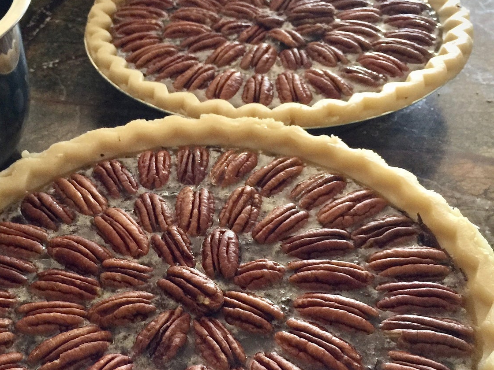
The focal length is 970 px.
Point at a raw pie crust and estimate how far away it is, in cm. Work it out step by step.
Position in the image: (286, 110)
Edge pixels: (85, 36), (469, 53)
Span in the image = sqrt((469 - 85)^2 + (53 - 36)^2) = 384 px
Physical span ≈ 22.2 cm
Distance from the camera = focal length * physical span / span in the image = 970 * 22.2 / 384 = 56.1 cm
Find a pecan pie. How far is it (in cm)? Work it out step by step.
Position in the image: (279, 33)
Edge pixels: (88, 30), (469, 40)
Span in the image = sqrt((469 - 88)^2 + (40 - 30)^2) = 381 px
Physical span ≈ 23.1 cm
Distance from the camera = focal length * physical span / span in the image = 970 * 23.1 / 381 = 58.8 cm
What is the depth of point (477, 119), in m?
0.564
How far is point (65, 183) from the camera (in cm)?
48.4
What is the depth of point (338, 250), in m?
0.454
